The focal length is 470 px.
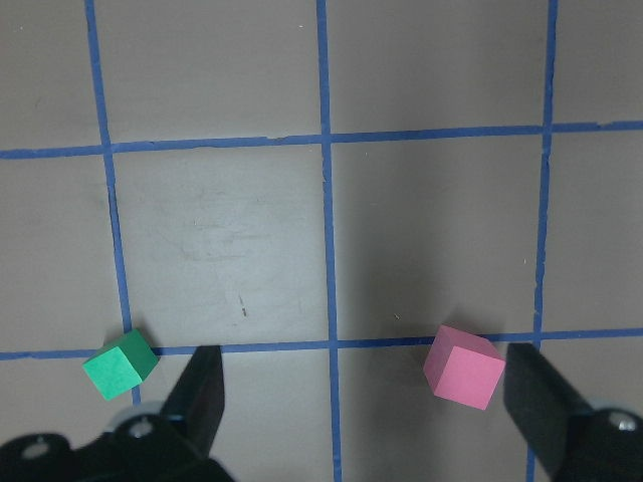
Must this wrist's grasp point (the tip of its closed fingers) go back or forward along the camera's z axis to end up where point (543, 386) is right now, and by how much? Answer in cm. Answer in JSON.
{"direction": "back", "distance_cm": 4.1}

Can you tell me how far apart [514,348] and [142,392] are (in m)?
0.53

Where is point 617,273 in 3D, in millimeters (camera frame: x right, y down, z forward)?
(329, 39, 535)

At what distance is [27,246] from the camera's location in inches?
20.70

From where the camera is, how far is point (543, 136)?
50.6cm

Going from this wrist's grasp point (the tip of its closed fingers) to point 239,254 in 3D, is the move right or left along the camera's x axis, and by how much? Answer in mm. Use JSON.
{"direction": "left", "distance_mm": 113}

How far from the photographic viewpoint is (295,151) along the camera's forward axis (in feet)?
1.67

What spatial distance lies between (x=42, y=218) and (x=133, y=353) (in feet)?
0.59

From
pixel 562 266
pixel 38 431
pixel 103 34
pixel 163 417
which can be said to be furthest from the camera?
pixel 38 431

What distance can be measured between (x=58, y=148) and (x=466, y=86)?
44.2cm

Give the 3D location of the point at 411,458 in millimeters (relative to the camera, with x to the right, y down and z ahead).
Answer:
(100, 270, 578)

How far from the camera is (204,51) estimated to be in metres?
0.49

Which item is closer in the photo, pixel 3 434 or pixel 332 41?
pixel 332 41

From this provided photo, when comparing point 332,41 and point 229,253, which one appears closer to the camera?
point 332,41

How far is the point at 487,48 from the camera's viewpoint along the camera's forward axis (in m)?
0.49

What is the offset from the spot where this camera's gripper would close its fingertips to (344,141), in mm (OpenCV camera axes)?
(4, -145, 347)

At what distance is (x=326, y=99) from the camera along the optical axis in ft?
1.63

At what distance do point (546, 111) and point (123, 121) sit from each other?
1.482ft

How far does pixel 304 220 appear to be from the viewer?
0.52 m

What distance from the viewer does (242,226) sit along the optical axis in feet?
1.72

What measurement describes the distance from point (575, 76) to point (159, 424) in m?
0.54

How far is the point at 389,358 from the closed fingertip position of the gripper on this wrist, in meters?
0.41

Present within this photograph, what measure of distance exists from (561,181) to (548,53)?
0.14 metres

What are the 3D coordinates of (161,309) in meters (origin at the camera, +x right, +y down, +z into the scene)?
(-0.194, 0.081, 0.541)

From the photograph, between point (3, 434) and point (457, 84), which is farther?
point (3, 434)

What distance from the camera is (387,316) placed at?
0.54 metres

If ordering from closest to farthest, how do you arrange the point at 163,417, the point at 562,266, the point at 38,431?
the point at 163,417, the point at 562,266, the point at 38,431
